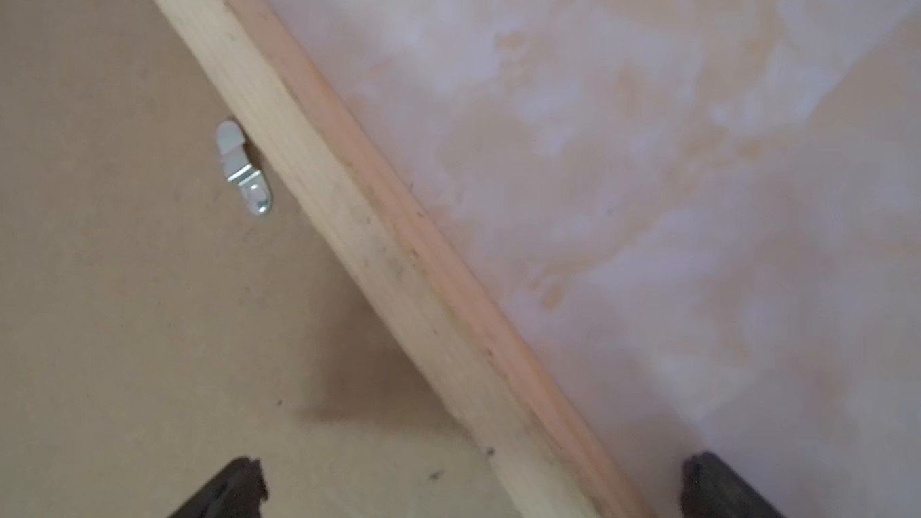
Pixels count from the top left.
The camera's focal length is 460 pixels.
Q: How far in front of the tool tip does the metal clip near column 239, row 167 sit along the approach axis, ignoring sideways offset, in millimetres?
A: I'd say 54 mm.
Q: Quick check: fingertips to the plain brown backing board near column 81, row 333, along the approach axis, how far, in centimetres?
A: The plain brown backing board near column 81, row 333: 5.6 cm.
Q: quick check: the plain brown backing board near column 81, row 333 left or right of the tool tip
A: That's left.
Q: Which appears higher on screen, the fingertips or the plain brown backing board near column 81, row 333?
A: The plain brown backing board near column 81, row 333 is higher in the shot.
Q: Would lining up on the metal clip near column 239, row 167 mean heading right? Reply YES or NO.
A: NO
